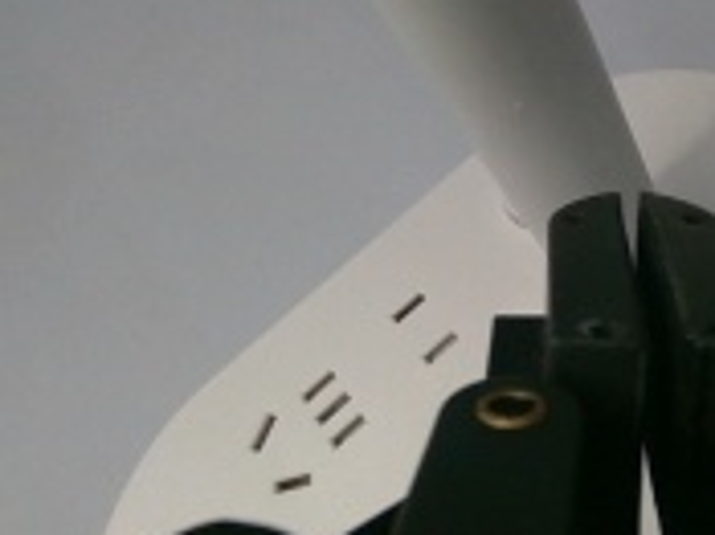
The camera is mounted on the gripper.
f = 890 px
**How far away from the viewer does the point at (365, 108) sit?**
around 264 mm

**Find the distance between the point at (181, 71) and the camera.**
around 313 mm

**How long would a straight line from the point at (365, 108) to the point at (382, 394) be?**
around 110 mm

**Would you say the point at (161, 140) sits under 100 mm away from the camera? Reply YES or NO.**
NO

